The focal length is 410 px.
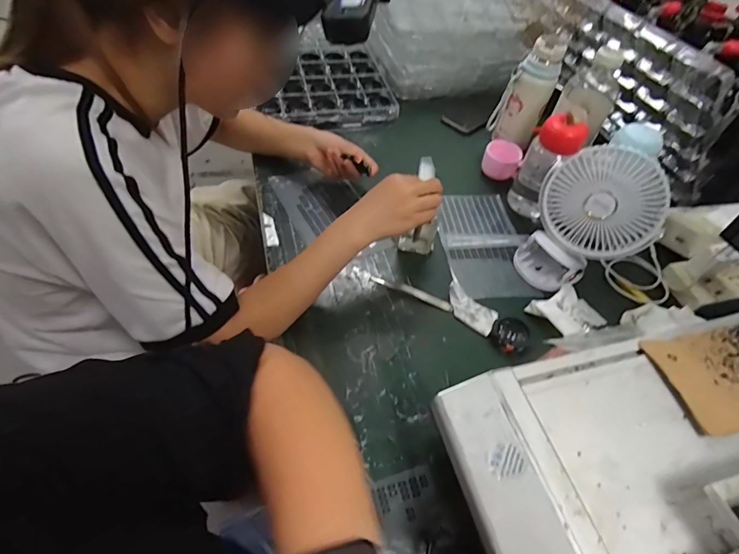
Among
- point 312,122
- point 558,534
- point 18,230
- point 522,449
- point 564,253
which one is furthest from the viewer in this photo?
point 312,122

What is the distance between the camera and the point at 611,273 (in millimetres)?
669

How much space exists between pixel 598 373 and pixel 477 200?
43.0 centimetres

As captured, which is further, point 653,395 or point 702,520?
point 653,395

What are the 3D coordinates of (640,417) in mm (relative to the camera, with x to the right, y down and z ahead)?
(235, 122, 354)

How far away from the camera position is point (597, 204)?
0.56 meters

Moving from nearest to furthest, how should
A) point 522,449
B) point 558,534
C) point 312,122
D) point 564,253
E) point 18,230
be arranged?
point 558,534 → point 522,449 → point 18,230 → point 564,253 → point 312,122

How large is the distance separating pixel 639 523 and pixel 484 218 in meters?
0.50

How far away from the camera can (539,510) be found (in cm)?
30.6

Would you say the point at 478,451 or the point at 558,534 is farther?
the point at 478,451

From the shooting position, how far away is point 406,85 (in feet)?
2.98

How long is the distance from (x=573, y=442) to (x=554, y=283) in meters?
0.35

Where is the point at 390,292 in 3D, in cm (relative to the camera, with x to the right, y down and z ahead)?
(3.1, 2.3, 60.8)

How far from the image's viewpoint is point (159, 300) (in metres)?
0.45

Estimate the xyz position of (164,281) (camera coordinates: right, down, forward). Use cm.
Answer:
(-22.3, 0.4, 44.4)

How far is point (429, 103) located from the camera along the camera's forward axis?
38.54 inches

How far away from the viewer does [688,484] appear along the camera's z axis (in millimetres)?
321

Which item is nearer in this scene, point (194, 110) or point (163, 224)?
point (163, 224)

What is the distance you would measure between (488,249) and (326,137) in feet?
1.10

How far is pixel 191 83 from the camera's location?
450mm

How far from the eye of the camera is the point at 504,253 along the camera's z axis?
671mm

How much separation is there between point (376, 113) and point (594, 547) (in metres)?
0.80

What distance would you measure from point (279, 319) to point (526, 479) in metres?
0.32
